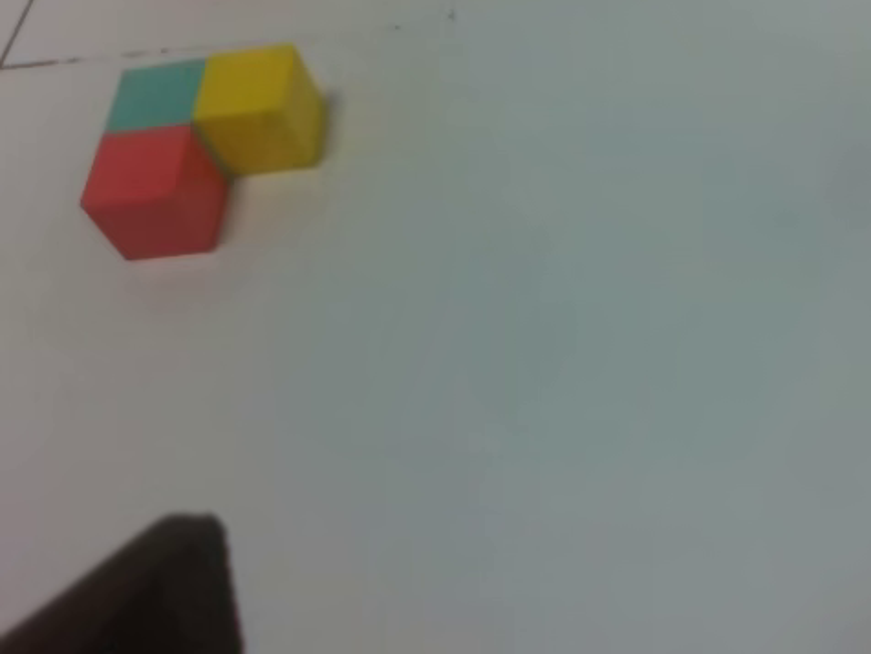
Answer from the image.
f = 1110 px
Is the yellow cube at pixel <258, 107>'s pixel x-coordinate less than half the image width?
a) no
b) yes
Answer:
b) yes
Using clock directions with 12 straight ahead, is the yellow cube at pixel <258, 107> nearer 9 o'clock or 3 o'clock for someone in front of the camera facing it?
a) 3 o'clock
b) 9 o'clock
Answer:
a) 3 o'clock
